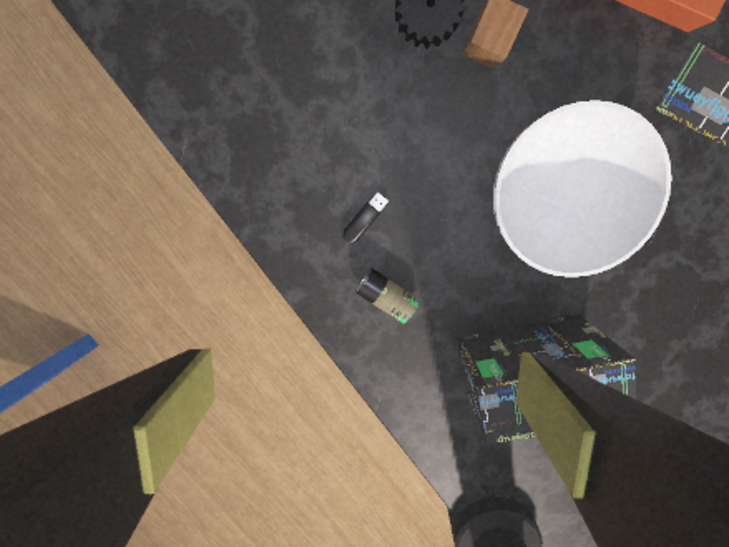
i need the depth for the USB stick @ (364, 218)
344 mm
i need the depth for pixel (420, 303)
372 mm
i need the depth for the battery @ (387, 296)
344 mm
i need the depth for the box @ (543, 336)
345 mm
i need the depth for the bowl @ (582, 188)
335 mm
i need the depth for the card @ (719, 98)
316 mm
